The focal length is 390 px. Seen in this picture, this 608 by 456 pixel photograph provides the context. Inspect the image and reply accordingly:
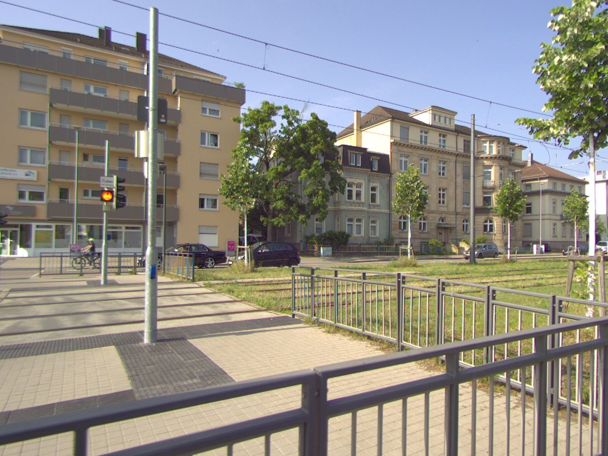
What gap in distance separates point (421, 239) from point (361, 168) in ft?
45.4

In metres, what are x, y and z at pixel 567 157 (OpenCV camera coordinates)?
(4.43, -1.13, 6.50)

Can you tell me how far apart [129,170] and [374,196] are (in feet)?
90.5

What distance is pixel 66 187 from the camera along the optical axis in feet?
104

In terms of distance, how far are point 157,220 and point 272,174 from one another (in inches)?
436

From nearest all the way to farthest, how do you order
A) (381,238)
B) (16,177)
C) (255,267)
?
(255,267)
(16,177)
(381,238)

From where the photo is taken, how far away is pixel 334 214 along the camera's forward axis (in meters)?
44.1

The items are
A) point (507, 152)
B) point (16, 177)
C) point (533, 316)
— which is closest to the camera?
point (533, 316)

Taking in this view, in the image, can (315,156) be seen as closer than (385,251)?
Yes

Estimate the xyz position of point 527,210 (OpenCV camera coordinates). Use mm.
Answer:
(39885, -3028, 68934)

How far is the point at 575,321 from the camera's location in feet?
20.1

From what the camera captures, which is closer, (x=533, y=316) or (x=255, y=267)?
(x=533, y=316)

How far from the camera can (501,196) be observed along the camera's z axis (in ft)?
92.5

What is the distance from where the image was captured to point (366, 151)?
155ft

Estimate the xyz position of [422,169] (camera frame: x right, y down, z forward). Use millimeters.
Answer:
(16231, -7746, 53545)

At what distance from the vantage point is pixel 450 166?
5437 centimetres

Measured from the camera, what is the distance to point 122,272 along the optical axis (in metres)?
16.4

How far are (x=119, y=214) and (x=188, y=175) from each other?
652 centimetres

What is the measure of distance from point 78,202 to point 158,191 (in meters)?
6.41

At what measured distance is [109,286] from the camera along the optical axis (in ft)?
37.7

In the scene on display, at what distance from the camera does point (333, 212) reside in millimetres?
44317

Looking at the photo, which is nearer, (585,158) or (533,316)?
(585,158)

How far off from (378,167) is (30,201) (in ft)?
115
